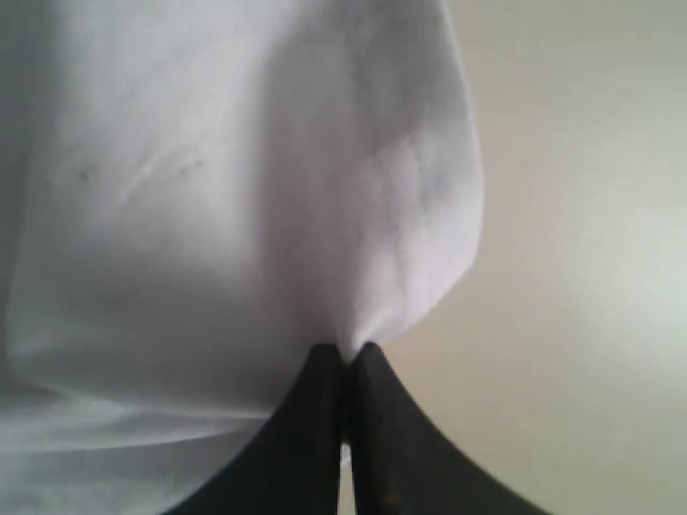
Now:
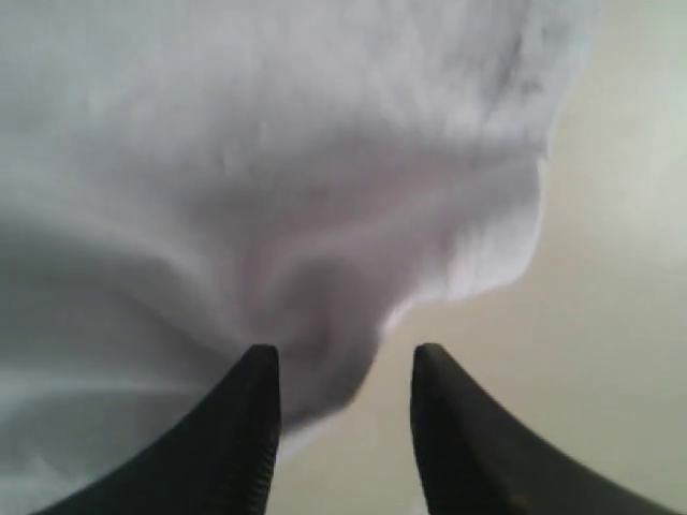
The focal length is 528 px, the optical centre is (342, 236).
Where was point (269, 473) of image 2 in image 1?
on the gripper
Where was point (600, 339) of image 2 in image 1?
out of view
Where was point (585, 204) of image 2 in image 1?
[536, 427]
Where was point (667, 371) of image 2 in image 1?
out of view
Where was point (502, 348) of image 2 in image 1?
out of view
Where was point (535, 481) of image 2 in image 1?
on the gripper
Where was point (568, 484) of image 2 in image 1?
on the gripper
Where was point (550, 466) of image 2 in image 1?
on the gripper
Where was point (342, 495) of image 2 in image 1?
out of view
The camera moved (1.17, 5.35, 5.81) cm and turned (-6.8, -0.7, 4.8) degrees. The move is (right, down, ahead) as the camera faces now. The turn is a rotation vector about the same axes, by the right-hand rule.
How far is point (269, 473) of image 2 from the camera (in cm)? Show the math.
Same point in image 1: it moves with the camera, so can't triangulate
Depth ≈ 10.9 cm
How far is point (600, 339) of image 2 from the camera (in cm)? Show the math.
Same point in image 1: out of view, so can't triangulate
Depth ≈ 19.5 cm
